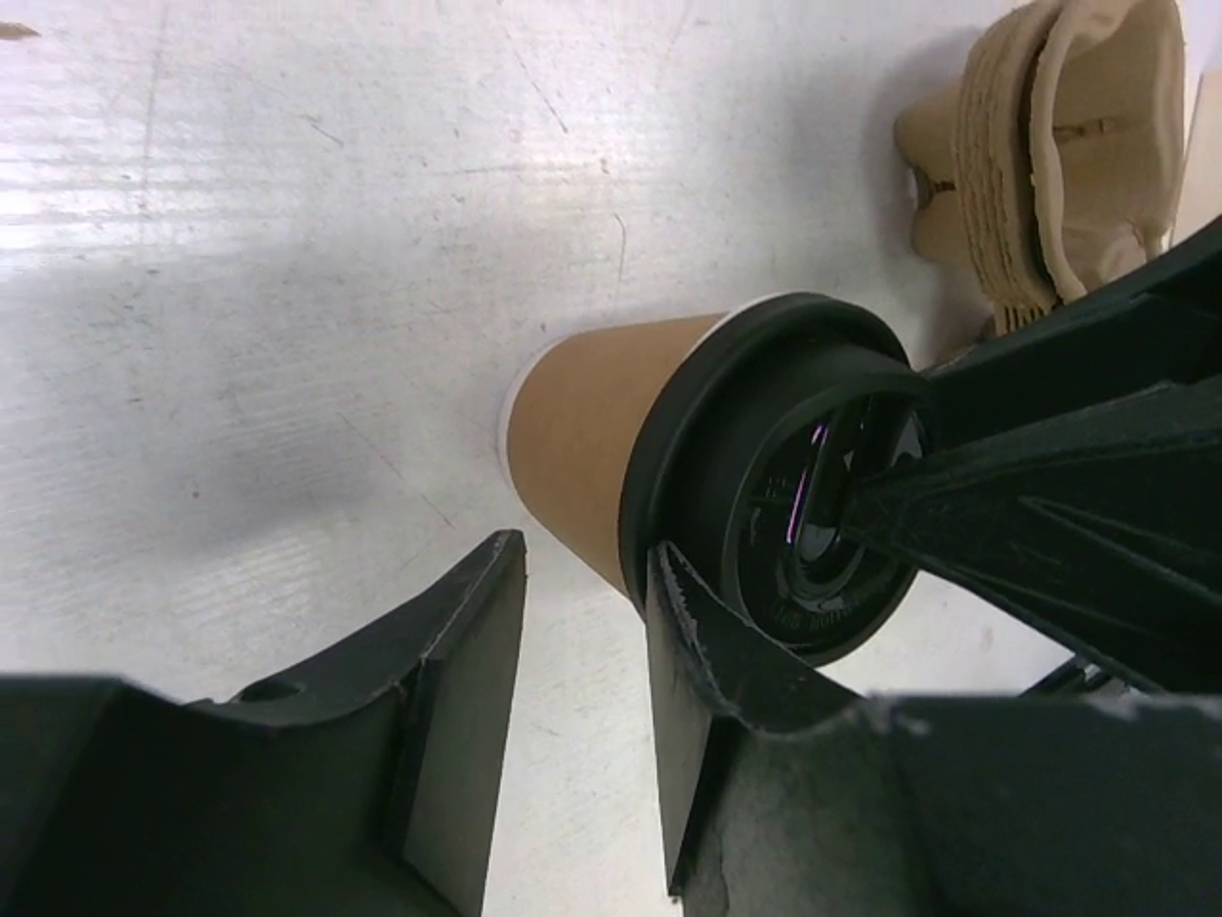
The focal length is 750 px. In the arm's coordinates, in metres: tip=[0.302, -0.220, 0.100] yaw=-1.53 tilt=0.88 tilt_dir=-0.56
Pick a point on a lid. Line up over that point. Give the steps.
Lid: pixel (793, 497)
Going straight down, the gripper lands at: (430, 477)
Offset right in the image ≈ 0.039 m
Offset up in the image ≈ 0.009 m (measured in the arm's xy plane; from this camera angle, the point appears below the landing spot)
Image right, in the arm's axes = (cos(yaw), sin(yaw)) = (cos(-1.53), sin(-1.53)) = (0.041, -0.999)
Image up, in the arm's axes = (-sin(yaw), cos(yaw)) = (0.999, 0.041)
Move = offset right × image right + offset up × image up = 0.039 × (0.041, -0.999) + 0.009 × (0.999, 0.041) = (0.011, -0.039) m
New position = tip + move = (0.302, -0.220) + (0.011, -0.039) = (0.313, -0.259) m
Length of the move = √(0.011² + (-0.039)²) = 0.041 m
Lined up already (within 0.02 m)? 0.041 ≥ 0.02, so no
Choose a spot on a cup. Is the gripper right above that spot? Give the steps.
Cup: pixel (583, 440)
Going straight down, the gripper lands at: (430, 477)
Offset right in the image ≈ 0.017 m
Offset up in the image ≈ 0.017 m
Image right, in the arm's axes = (cos(yaw), sin(yaw)) = (cos(-1.53), sin(-1.53)) = (0.041, -0.999)
Image up, in the arm's axes = (-sin(yaw), cos(yaw)) = (0.999, 0.041)
Move = offset right × image right + offset up × image up = 0.017 × (0.041, -0.999) + 0.017 × (0.999, 0.041) = (0.018, -0.016) m
New position = tip + move = (0.302, -0.220) + (0.018, -0.016) = (0.320, -0.236) m
Length of the move = √(0.018² + (-0.016)²) = 0.024 m
Lined up (within 0.02 m)? 0.024 ≥ 0.02, so no
